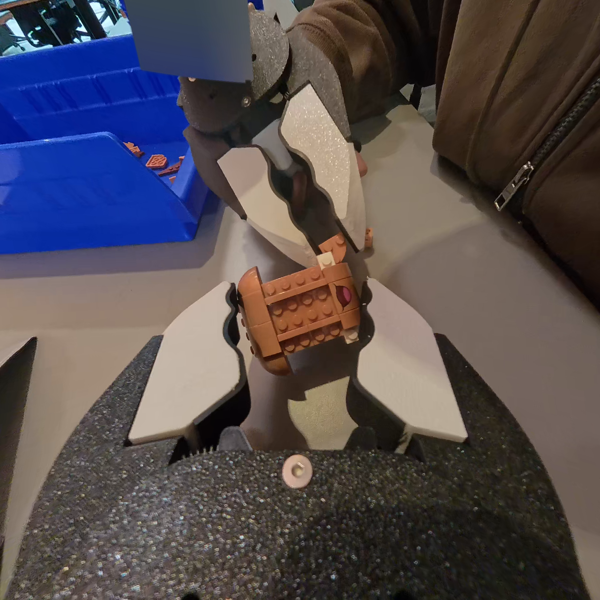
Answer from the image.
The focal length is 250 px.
(1) What's the depth to pixel (421,12) (centimetres)?
Solution: 24.8 centimetres.
(2) What's the depth to pixel (280,99) (centimetres)?
Solution: 14.2 centimetres.
(3) What's the depth to pixel (404,426) (centimetres)?
Solution: 6.2 centimetres.
(4) What's the depth to pixel (27,31) (centimetres)?
Solution: 268.0 centimetres.
(5) What's the depth to pixel (199,239) (centimetres)?
Solution: 24.1 centimetres.
